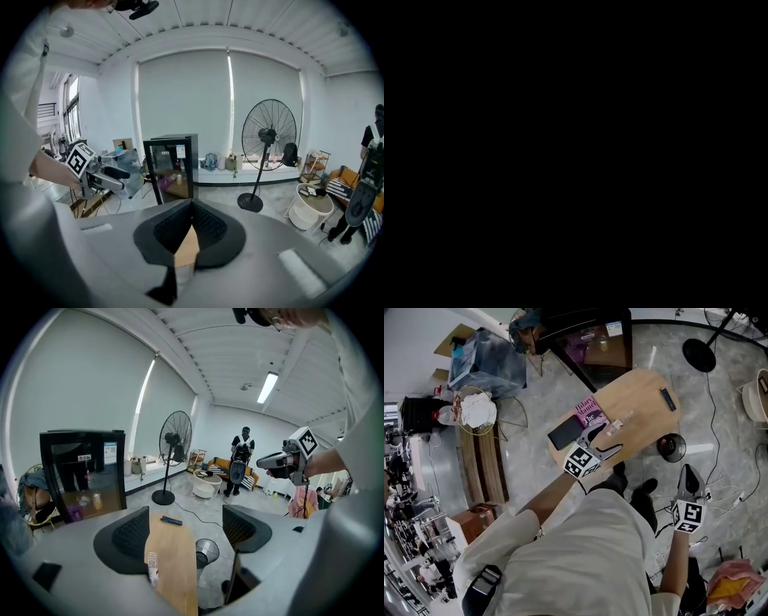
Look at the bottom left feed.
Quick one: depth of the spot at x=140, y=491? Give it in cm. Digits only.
151.3
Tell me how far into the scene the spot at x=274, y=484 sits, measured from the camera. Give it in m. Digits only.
2.489
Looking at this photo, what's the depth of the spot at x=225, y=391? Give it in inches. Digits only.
94.6
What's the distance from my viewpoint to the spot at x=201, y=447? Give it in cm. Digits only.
364.7
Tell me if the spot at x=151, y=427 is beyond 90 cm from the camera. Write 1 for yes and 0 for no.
1
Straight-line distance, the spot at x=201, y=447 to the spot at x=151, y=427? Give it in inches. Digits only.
93.7
